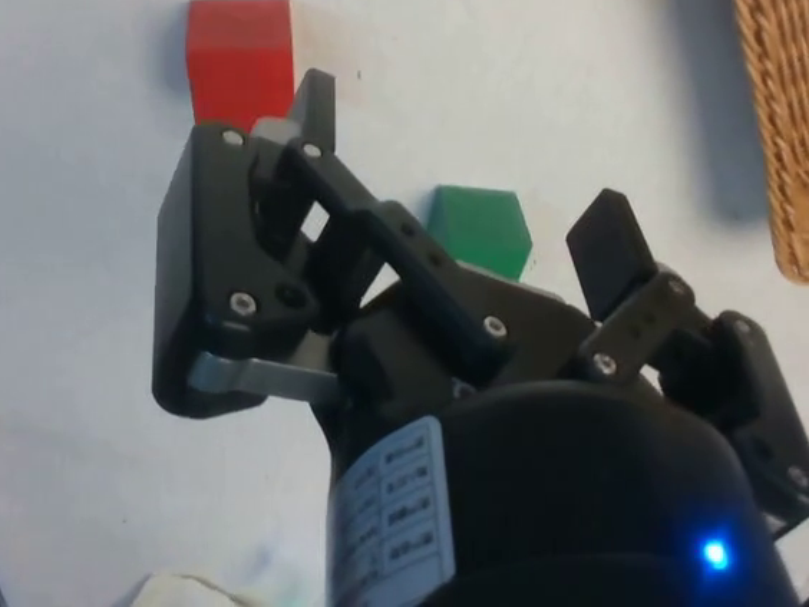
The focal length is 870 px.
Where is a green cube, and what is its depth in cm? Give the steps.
Position in the image: (479, 226)
Edges: (429, 215), (529, 240)
Size in pixels = √((529 − 429)² + (240 − 215)²) = 103 px
Physical size ≈ 6.3 cm
Distance = focal length × physical size ÷ size in pixels = 870 × 6.3 ÷ 103 = 53.2 cm
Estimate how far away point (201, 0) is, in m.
0.435
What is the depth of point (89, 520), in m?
0.735
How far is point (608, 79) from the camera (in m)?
0.482
